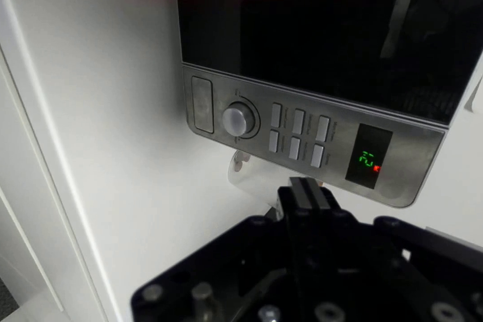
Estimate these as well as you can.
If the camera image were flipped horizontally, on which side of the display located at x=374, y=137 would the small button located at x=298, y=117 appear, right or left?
right
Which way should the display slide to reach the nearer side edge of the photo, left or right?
right
